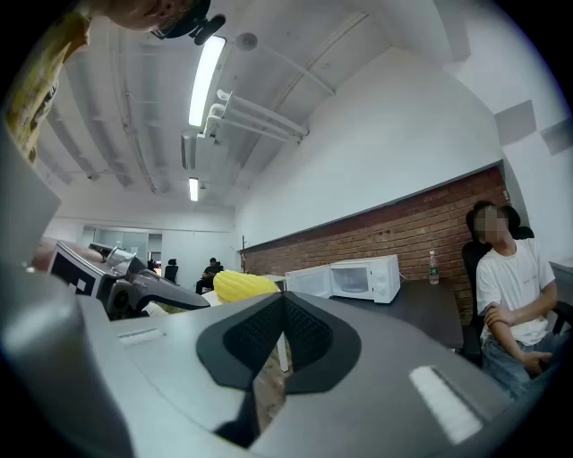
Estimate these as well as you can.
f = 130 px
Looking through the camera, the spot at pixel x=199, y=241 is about 397.1 cm away.
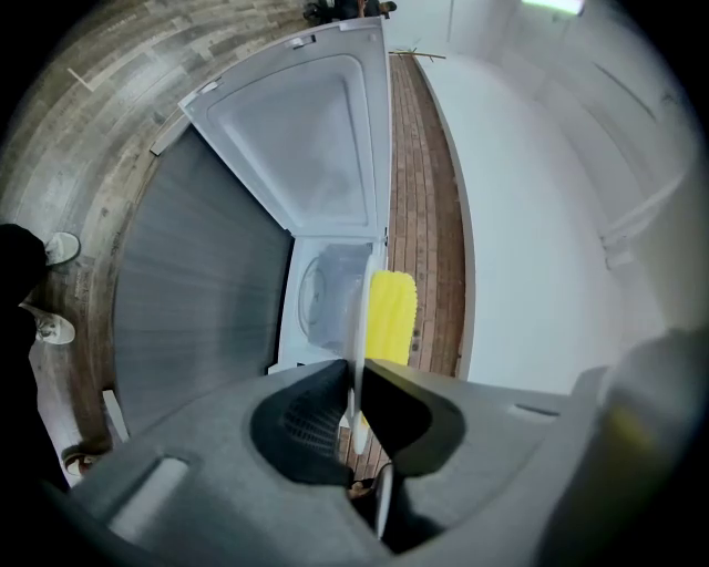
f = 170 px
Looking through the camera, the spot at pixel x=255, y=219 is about 28.9 cm away.
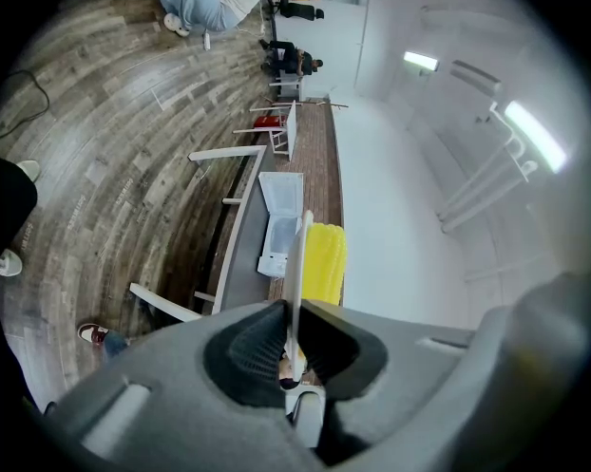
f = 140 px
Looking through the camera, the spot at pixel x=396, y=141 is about 195.4 cm away.
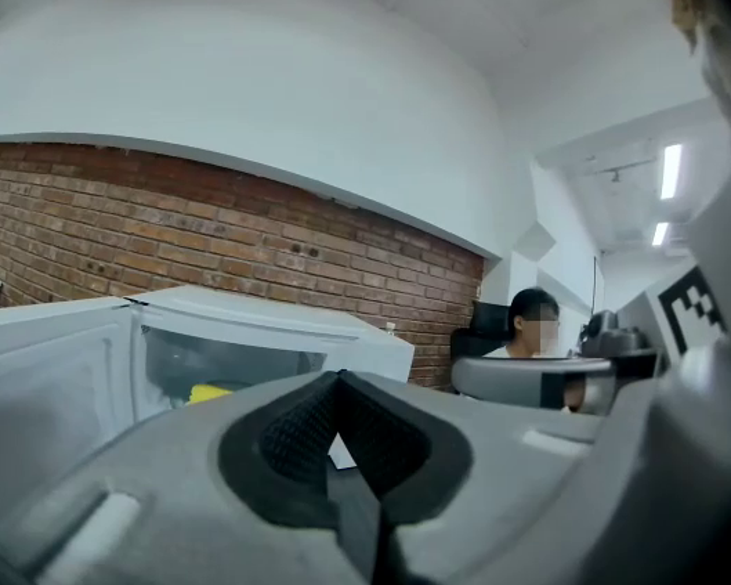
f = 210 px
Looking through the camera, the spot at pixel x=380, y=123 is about 73.0 cm away.
